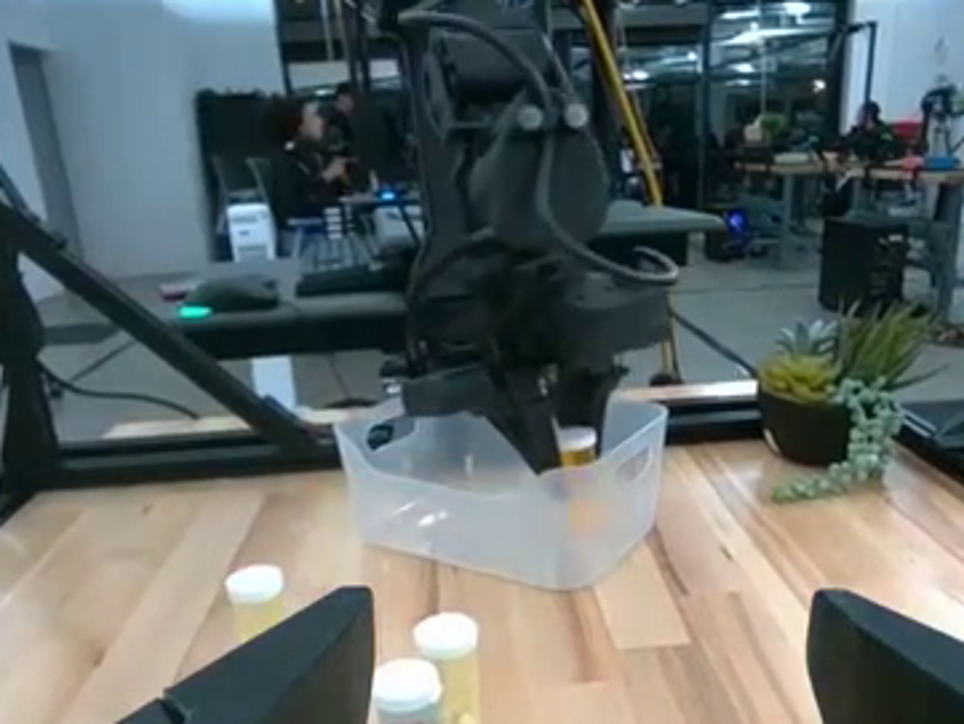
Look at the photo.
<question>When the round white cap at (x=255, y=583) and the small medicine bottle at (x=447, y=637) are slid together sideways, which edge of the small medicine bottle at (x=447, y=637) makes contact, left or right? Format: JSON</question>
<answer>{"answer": "left"}</answer>
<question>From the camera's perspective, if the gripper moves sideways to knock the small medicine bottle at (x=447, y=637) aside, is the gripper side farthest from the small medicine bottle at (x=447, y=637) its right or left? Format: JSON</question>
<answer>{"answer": "right"}</answer>
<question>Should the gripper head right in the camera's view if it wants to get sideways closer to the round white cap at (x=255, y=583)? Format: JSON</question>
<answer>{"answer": "no"}</answer>
